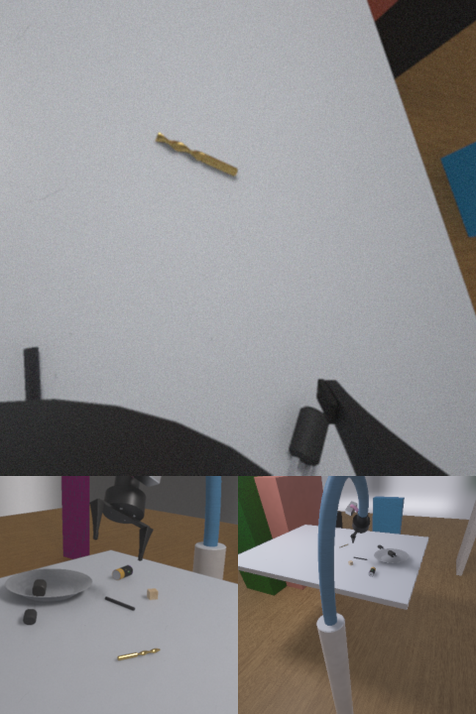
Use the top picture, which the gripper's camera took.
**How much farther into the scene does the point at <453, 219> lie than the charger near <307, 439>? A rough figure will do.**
1878mm

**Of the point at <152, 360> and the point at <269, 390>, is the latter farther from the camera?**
Yes

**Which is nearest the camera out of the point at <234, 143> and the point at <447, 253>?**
The point at <234, 143>

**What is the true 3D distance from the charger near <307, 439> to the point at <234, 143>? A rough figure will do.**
243mm

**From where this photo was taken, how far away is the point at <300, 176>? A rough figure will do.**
379mm

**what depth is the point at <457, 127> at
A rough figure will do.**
2535mm

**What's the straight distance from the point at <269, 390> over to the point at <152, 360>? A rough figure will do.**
96mm

